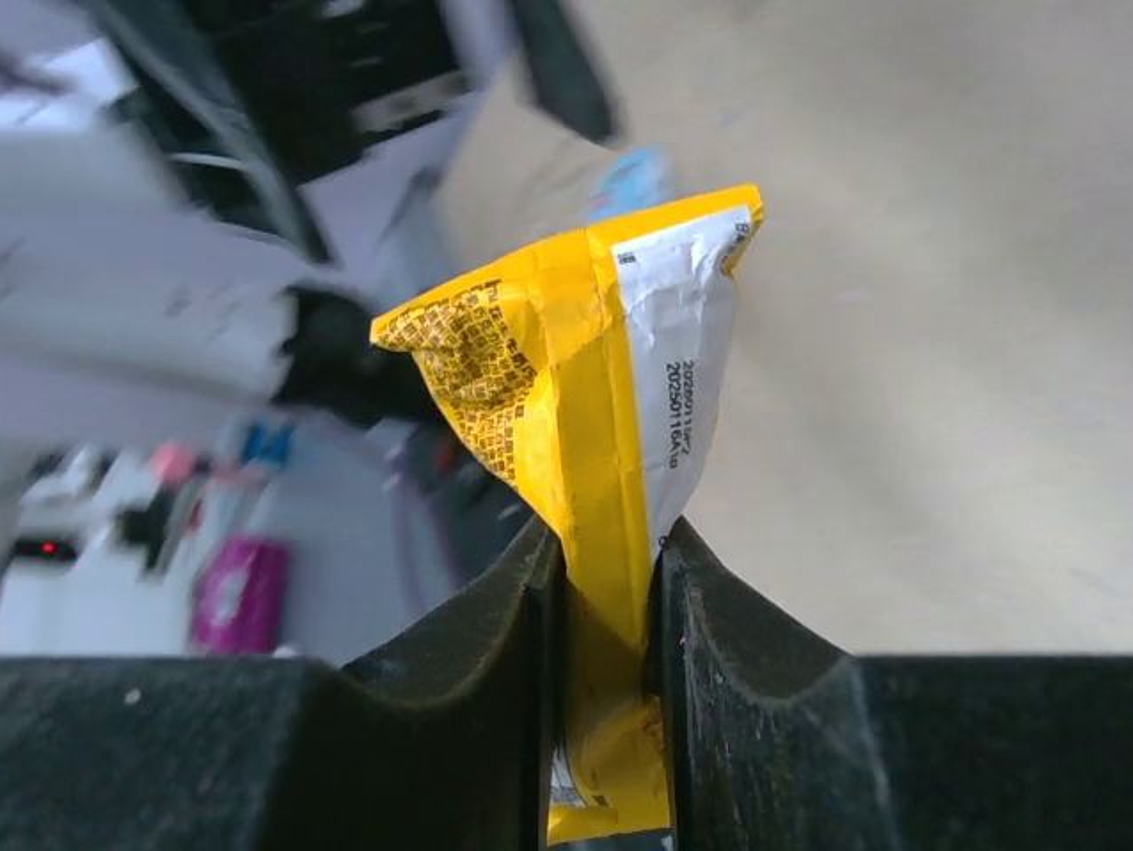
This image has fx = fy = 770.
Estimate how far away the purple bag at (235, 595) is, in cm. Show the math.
True size ≈ 9.6 cm
Edge pixels: (196, 590), (282, 602)
Size in pixels = √((282 − 196)² + (602 − 590)²) = 87 px
Depth = focal length × true size ÷ size in pixels = 770 × 9.6 ÷ 87 = 85.0 cm
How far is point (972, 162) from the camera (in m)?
0.314
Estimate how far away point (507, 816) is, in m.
0.075
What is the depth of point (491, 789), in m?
0.066
